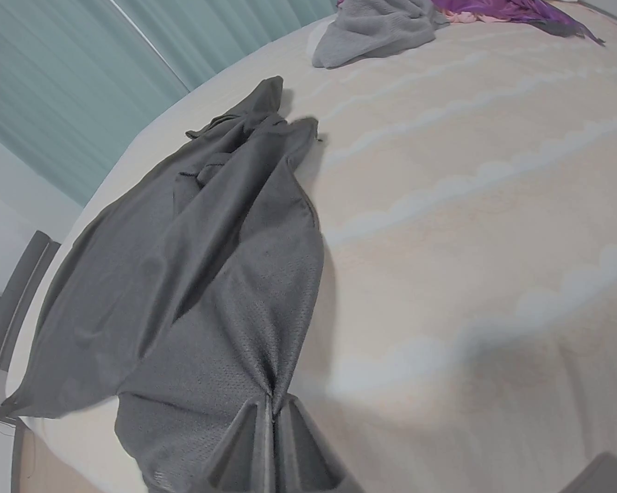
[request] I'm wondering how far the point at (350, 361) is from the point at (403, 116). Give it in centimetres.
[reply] ~18.8 cm
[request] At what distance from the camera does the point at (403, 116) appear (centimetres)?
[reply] ~18.5 cm
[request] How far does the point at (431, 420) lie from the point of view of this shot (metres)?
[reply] ~0.074 m
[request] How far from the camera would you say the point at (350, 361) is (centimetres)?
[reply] ~9.9 cm
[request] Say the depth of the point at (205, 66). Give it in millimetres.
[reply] ~1200 mm
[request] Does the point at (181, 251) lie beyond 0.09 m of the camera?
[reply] yes
